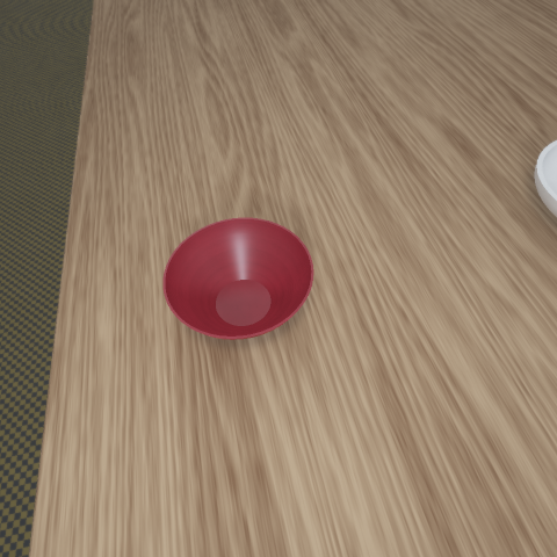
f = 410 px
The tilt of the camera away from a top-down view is 37°.
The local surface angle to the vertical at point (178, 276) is 33°.
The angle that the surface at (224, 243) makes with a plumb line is 37°.
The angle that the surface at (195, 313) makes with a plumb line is 39°.
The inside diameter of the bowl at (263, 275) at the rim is 96 millimeters.
